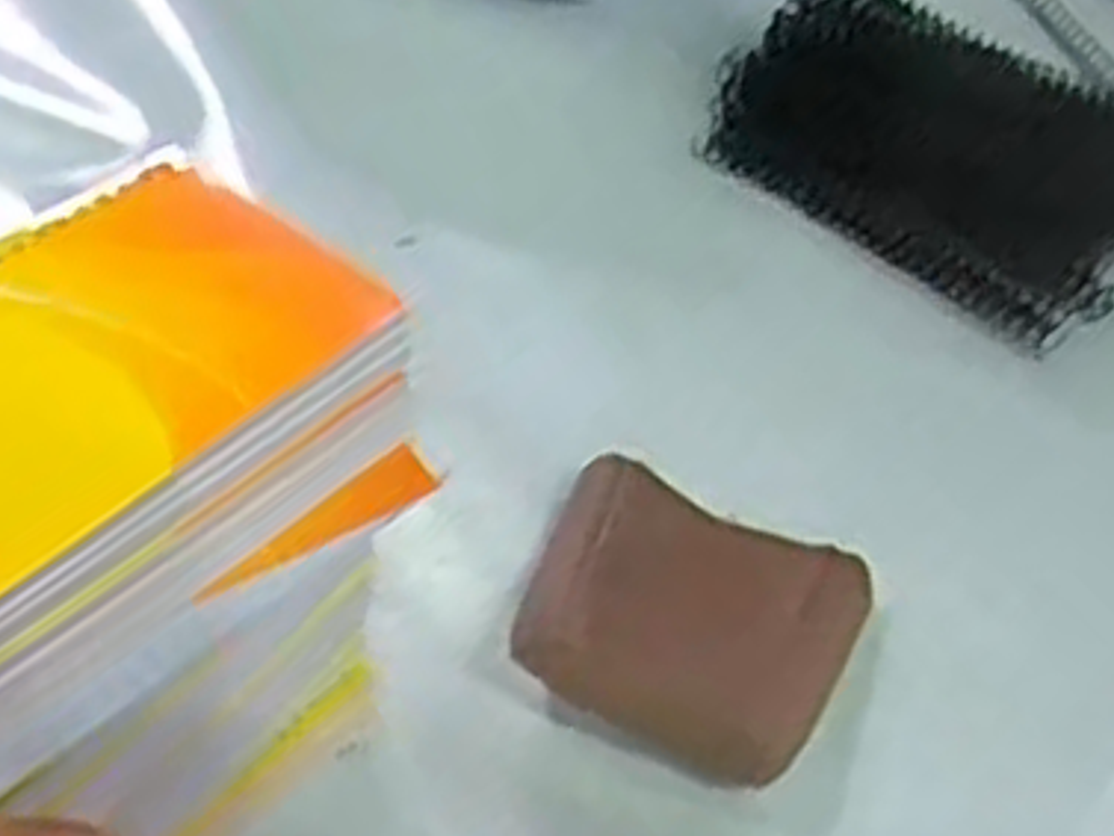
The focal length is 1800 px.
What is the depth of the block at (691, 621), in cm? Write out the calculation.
Edges: (538, 554), (835, 691)
Actual span: about 9.1 cm
Span in pixels = sqrt((835 - 538)^2 + (691 - 554)^2) = 327 px
Depth = focal length * actual span / span in pixels = 1800 * 9.1 / 327 = 50.1 cm
